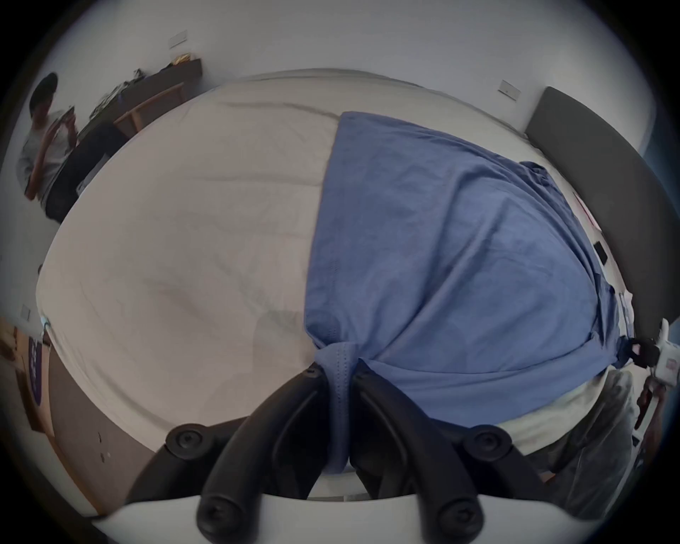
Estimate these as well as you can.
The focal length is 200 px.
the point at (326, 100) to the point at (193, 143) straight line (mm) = 250
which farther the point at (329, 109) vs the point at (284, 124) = point at (329, 109)
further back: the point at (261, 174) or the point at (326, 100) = point at (326, 100)
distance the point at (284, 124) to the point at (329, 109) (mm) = 98
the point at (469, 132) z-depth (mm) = 340
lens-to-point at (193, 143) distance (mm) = 199
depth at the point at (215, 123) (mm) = 226
